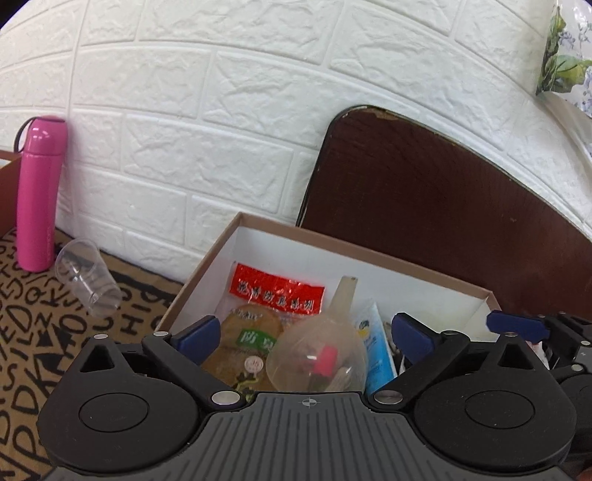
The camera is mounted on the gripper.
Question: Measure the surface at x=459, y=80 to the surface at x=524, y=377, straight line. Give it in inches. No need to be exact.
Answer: Approx. 10 inches

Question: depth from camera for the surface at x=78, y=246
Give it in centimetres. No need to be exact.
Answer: Approx. 29 centimetres

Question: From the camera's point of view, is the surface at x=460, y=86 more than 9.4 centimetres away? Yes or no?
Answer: Yes

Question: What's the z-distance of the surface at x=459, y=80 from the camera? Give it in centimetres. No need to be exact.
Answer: Approx. 19 centimetres

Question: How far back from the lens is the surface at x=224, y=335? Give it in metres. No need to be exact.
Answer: Approx. 0.25 metres

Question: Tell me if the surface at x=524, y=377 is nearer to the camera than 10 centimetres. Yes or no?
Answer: Yes

